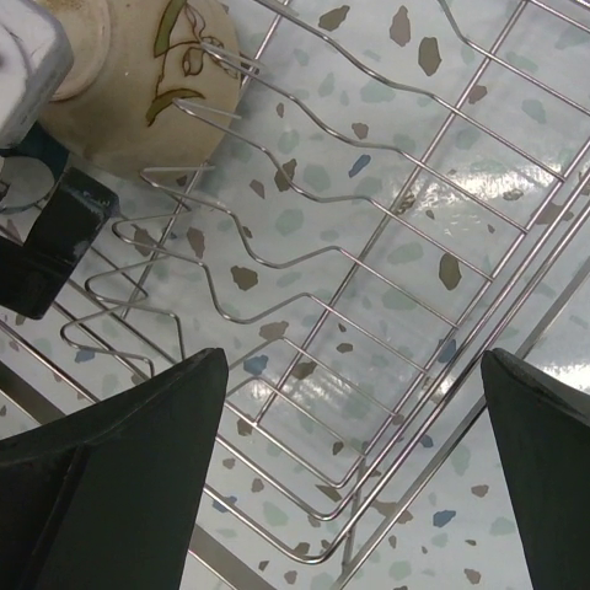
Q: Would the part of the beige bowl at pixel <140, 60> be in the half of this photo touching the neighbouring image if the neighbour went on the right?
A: No
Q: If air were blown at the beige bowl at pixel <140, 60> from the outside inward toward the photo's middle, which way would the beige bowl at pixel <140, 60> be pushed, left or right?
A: Right
